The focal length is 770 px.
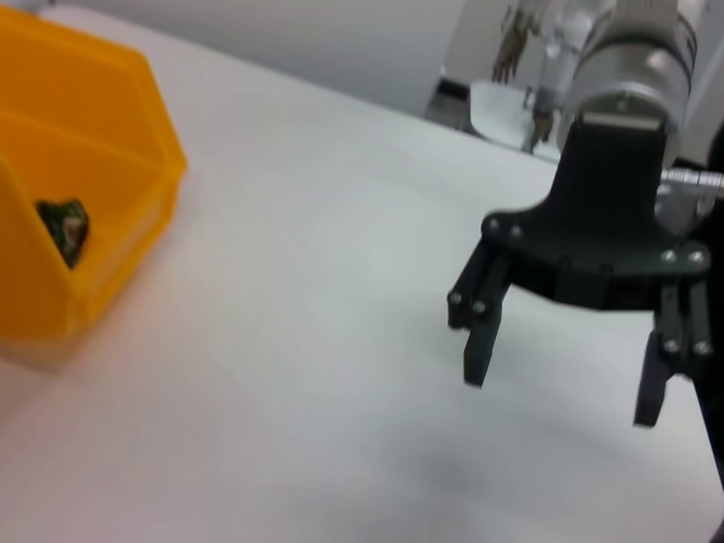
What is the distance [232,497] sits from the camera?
14.22 inches

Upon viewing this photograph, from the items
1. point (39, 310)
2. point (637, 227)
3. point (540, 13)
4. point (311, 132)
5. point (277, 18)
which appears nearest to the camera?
point (637, 227)

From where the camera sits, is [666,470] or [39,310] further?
[666,470]

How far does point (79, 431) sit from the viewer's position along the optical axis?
36.8 centimetres

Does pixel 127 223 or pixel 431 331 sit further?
pixel 431 331

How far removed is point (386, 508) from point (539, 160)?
0.478m

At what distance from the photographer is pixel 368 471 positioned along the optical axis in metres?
0.396

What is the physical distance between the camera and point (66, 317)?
14.59 inches

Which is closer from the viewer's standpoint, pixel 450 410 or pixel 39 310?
pixel 39 310

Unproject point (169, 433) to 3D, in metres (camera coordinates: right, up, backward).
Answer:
(-0.095, -0.080, -0.382)

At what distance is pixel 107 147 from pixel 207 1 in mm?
382

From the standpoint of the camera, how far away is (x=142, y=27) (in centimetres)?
76.6

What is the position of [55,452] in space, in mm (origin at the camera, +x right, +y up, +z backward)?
(-141, -83, -356)

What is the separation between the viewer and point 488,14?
255.5 cm

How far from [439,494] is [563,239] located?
15.4 centimetres

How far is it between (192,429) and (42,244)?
0.115m

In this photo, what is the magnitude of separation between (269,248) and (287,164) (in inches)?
4.75

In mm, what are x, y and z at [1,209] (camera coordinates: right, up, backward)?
(-157, 27, -340)

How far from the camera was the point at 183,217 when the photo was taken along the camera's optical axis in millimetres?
532

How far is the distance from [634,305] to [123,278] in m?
0.263

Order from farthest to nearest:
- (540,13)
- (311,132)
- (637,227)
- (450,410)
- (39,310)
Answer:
(540,13), (311,132), (450,410), (39,310), (637,227)

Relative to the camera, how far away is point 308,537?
35.6cm

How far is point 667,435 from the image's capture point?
0.486 metres
